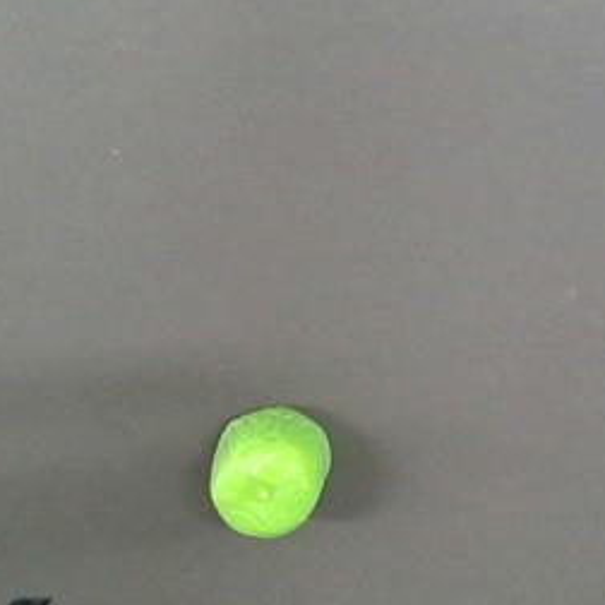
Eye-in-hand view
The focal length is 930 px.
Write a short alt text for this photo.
Bright green roundish object on a plain gray surface
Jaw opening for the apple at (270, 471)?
2.7 inches.
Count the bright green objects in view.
One
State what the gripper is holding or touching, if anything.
Nothing visible
